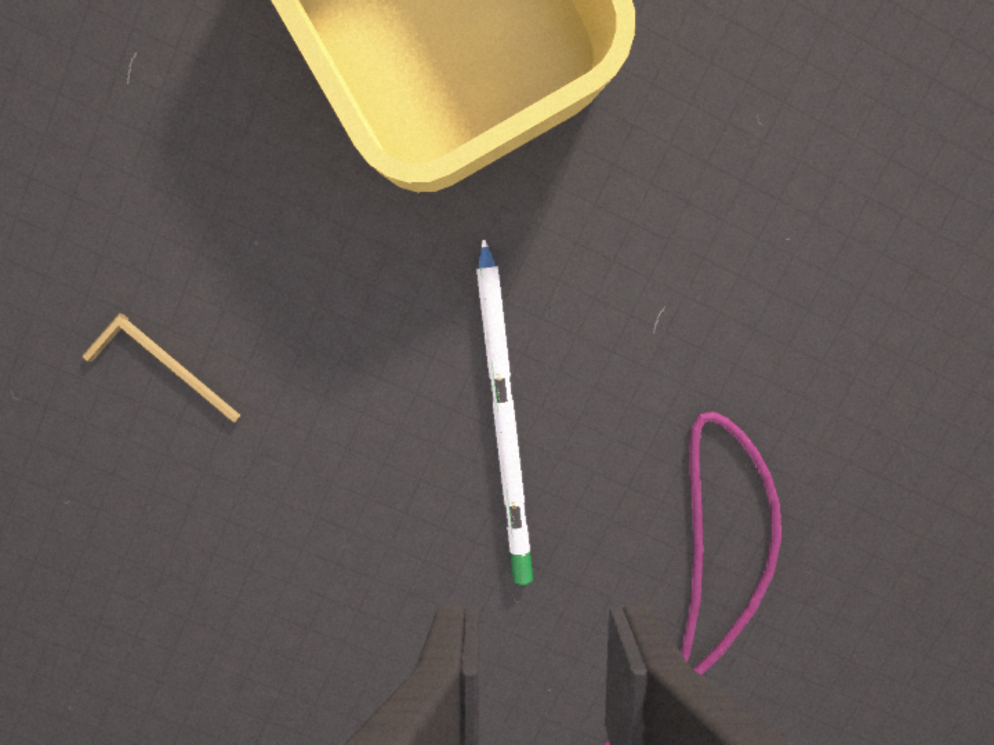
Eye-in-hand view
I want to point straight at the hex key. In my camera view, up or down?
up
Relative to the claw's center line in the wrist camera, how far up or down is the point at column 975, row 115 in cm? A rough figure will do. Spell it out.
thirteen centimetres up
Which is closer to the end-of-arm tool, the pen or the point at column 58, row 497?
the pen
